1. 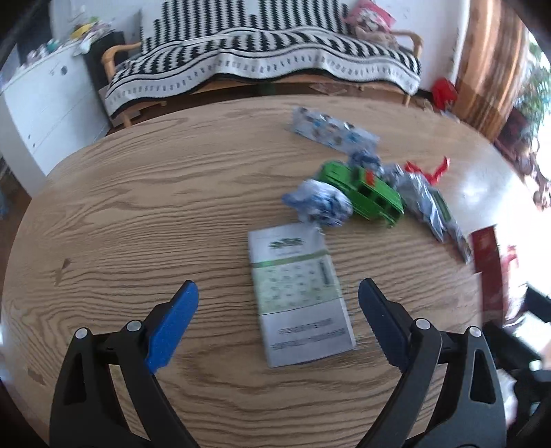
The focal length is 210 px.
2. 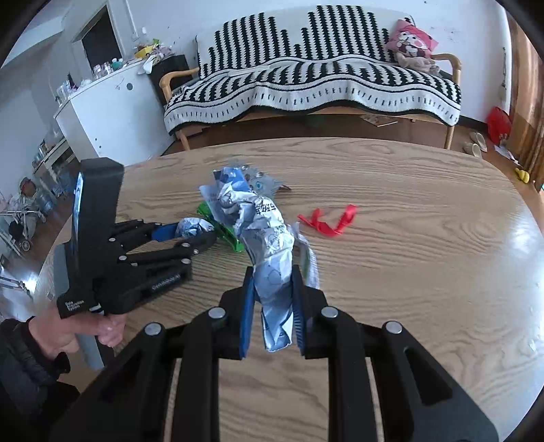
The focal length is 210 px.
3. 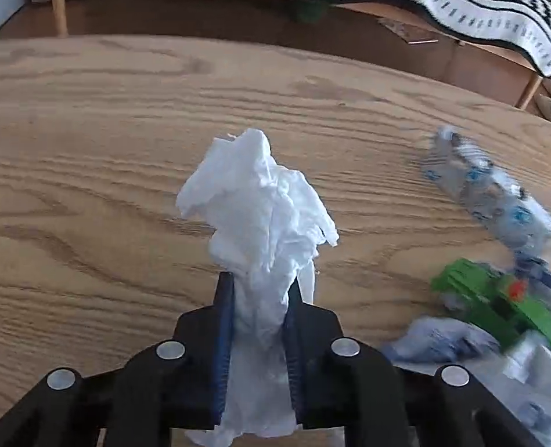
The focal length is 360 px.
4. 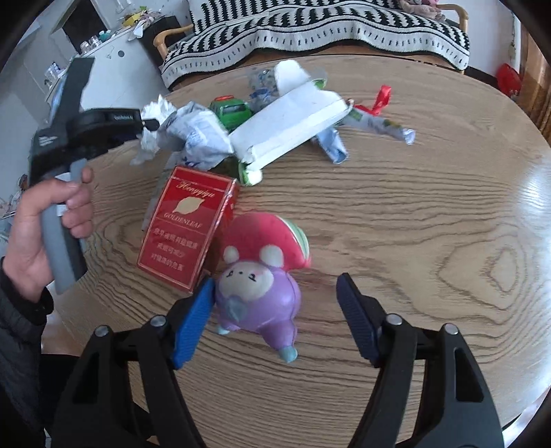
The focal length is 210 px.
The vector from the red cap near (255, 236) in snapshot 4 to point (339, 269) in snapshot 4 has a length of 2.3 in.
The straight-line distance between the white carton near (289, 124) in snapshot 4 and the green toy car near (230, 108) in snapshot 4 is 2.6 in.
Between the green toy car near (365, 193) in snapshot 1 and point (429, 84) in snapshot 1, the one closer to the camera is the green toy car near (365, 193) in snapshot 1.
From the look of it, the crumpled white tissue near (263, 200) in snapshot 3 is 4.7 in from the camera.
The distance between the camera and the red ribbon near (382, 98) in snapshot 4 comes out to 6.4 in.
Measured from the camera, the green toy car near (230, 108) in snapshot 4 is 6.7 in away.
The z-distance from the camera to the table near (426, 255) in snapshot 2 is 7.1 in.
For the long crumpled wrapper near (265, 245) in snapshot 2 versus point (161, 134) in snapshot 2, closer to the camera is the long crumpled wrapper near (265, 245) in snapshot 2.
